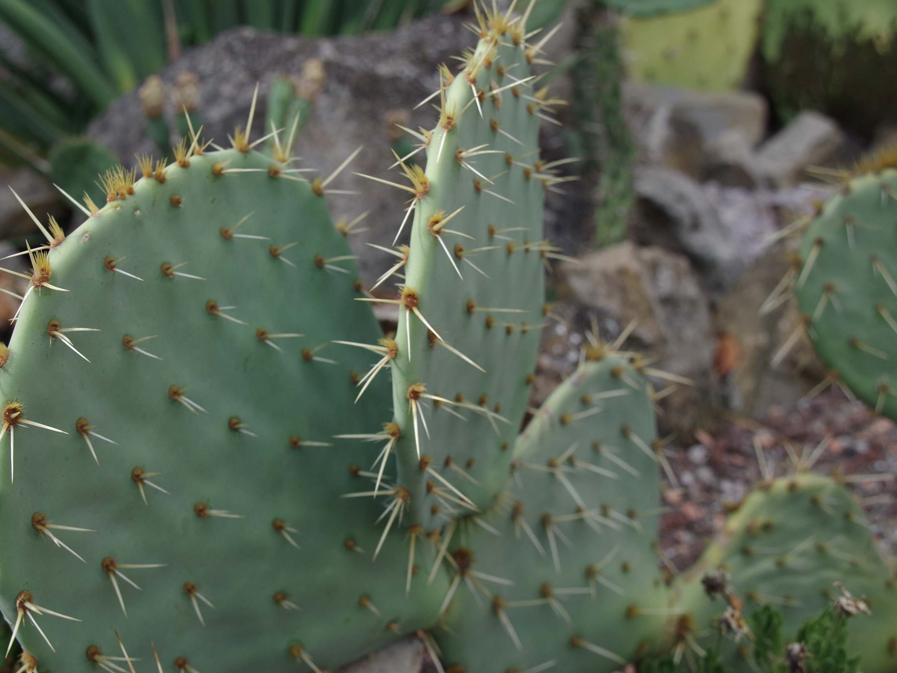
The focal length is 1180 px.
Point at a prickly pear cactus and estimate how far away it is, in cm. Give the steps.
Pixel: (472, 284)
Opposite edges: (441, 526), (499, 16)
Size in pixels = √((499 - 441)² + (526 - 16)²) = 513 px
Actual size ≈ 19.8 cm
Distance from the camera = focal length × actual size / size in pixels = 1180 × 19.8 / 513 = 45.5 cm
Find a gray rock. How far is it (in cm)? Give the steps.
Pixel: (332, 113)
Opposite edges: (88, 130), (561, 56)
Size in pixels = √((561 - 88)² + (130 - 56)²) = 479 px
Actual size ≈ 39.6 cm
Distance from the camera = focal length × actual size / size in pixels = 1180 × 39.6 / 479 = 97.6 cm
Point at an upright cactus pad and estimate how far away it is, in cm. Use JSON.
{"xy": [192, 442], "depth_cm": 44.3}
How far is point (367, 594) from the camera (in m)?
0.491
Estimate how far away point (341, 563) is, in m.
0.483
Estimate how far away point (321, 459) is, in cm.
48.0
